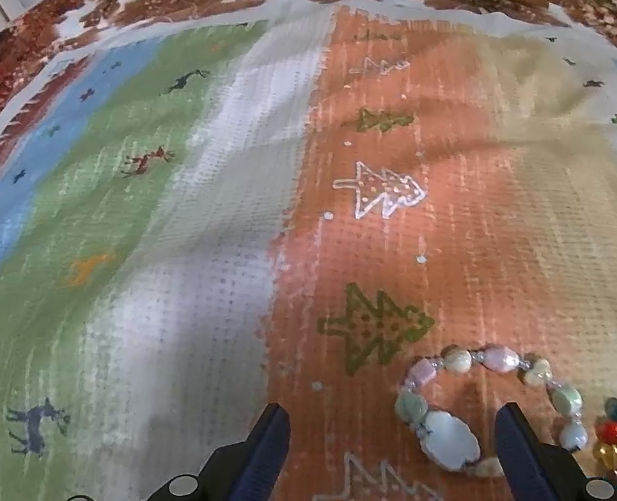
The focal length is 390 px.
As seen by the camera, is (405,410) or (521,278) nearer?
(405,410)

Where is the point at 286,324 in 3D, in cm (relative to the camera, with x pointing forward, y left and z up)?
(14.6, 0.8, -2.7)

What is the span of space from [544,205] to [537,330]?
7.6cm

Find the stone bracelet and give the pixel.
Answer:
(486,403)

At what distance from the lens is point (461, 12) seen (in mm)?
363

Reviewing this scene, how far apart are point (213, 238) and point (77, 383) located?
0.087 meters

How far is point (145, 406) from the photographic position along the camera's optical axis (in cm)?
12.9

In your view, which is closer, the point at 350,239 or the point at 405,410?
the point at 405,410

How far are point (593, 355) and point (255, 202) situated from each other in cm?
16.3

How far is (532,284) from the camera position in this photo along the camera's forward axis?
0.144 m

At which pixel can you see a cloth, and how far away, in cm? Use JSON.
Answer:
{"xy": [192, 249], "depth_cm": 17.1}

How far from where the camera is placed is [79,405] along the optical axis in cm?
13.0

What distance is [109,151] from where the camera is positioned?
0.238m

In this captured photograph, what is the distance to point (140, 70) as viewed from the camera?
12.61 inches

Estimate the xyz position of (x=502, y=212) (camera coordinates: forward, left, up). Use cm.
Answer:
(17.1, -9.1, 2.1)

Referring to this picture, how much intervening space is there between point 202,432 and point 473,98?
24.9 cm

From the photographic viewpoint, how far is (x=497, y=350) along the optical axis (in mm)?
126

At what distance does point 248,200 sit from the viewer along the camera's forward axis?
188 millimetres

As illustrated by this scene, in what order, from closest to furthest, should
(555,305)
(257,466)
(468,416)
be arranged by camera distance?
1. (257,466)
2. (468,416)
3. (555,305)
